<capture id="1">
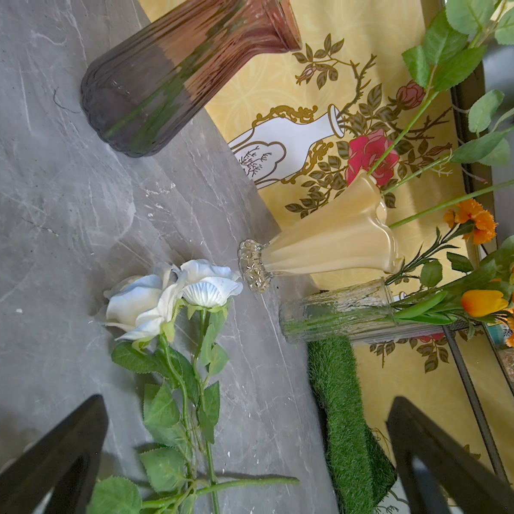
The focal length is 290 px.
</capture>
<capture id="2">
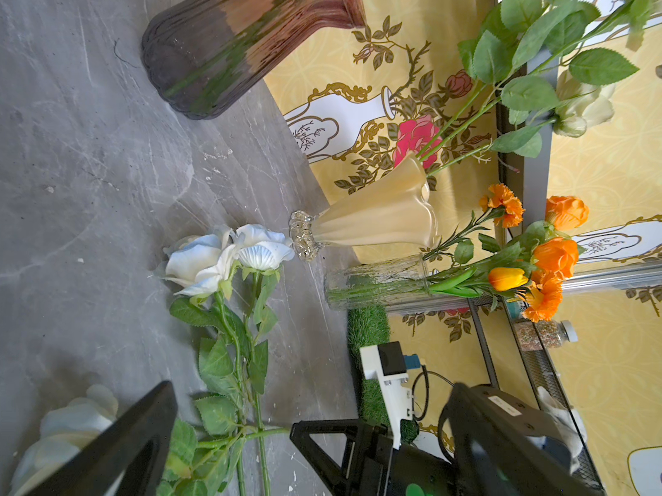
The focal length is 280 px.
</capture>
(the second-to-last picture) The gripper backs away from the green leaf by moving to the right.
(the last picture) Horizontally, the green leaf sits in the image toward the right.
